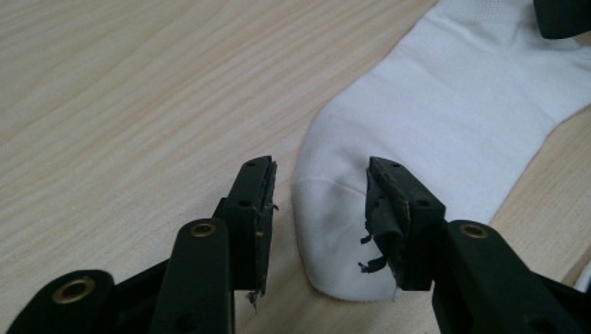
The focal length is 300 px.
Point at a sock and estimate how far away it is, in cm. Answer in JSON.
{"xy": [455, 110], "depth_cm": 14.4}
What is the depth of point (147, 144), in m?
0.131
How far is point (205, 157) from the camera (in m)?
0.129
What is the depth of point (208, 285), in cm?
5.3
